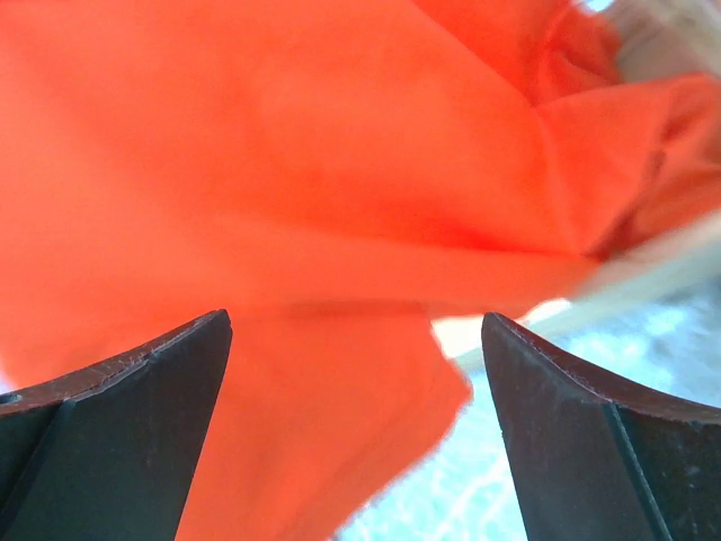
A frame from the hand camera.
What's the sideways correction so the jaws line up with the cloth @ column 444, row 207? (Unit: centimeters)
Around 4.8 centimeters to the right.

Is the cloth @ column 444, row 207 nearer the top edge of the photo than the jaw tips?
Yes.

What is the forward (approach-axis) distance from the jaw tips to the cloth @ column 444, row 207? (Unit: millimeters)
Around 113 millimeters to go.

